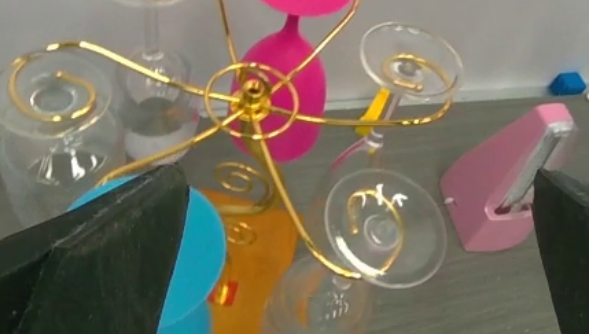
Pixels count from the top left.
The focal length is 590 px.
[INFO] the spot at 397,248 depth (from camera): 12.6 inches
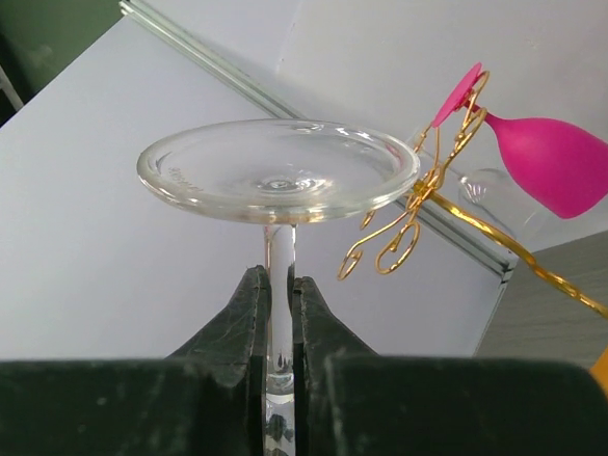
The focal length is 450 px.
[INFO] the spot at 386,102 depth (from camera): 30.2 inches
